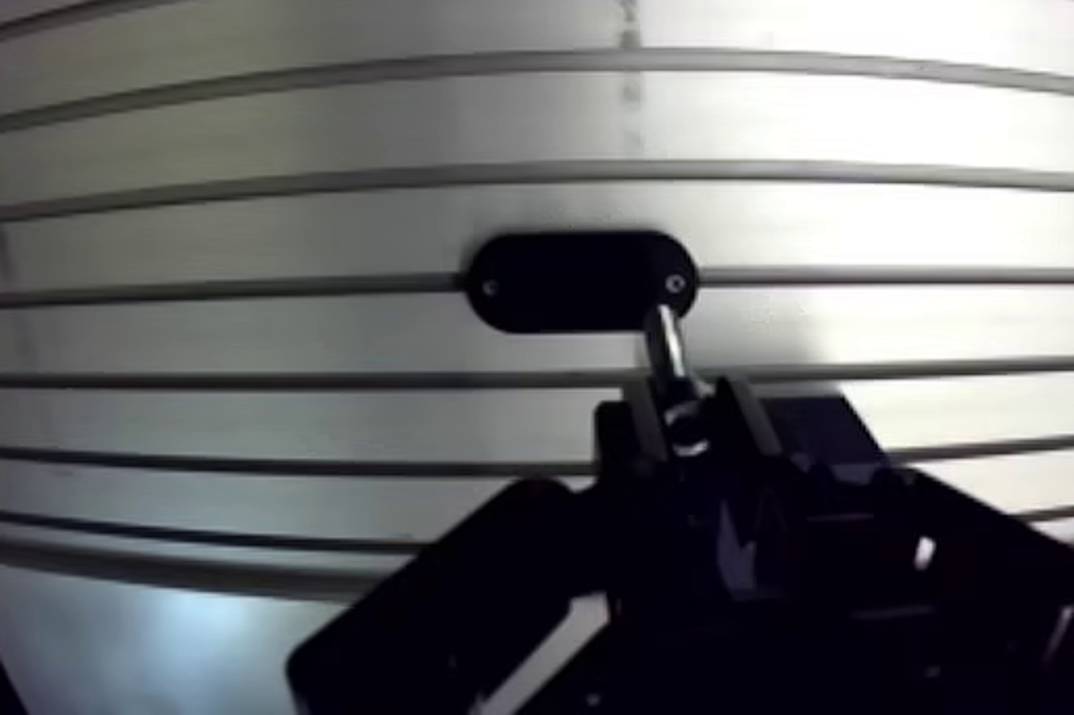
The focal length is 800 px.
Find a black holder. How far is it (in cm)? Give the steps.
Position in the image: (582, 280)
Edges: (457, 281), (699, 281)
Span in pixels = 699 − 457 = 242 px
True span ≈ 10.9 cm
Distance from the camera = focal length × true span ÷ span in pixels = 800 × 10.9 ÷ 242 = 36.0 cm
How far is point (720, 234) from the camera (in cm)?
35.9
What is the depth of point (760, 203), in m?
0.35
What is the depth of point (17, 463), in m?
0.42
